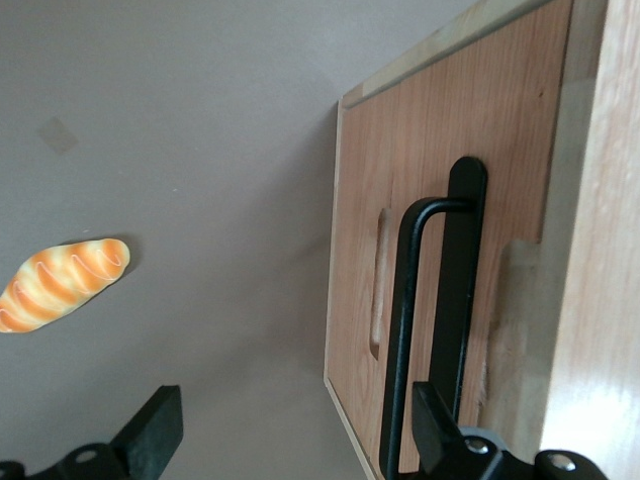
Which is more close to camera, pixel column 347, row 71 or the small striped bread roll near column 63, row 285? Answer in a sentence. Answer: Of pixel column 347, row 71 and the small striped bread roll near column 63, row 285, the one in front from the camera's view is the small striped bread roll near column 63, row 285.
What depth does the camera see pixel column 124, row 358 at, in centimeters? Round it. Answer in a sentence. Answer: Measured from the camera, pixel column 124, row 358 is 42 cm away.
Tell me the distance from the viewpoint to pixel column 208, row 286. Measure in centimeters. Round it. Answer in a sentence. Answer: Measured from the camera, pixel column 208, row 286 is 42 cm away.
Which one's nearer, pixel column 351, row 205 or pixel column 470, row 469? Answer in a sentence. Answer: Checking pixel column 351, row 205 against pixel column 470, row 469, the one with less depth is pixel column 470, row 469.
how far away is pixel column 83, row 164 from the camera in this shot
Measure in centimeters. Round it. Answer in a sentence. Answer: Relative to the camera, pixel column 83, row 164 sits at a depth of 38 cm.
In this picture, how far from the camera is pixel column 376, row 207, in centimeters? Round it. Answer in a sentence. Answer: Pixel column 376, row 207 has a depth from the camera of 30 cm.
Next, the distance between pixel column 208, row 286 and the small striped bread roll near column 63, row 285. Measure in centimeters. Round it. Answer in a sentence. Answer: Measured in 3D, the distance from pixel column 208, row 286 to the small striped bread roll near column 63, row 285 is 13 cm.
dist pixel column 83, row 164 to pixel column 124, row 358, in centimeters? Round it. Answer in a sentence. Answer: The 3D distance between pixel column 83, row 164 and pixel column 124, row 358 comes to 20 cm.
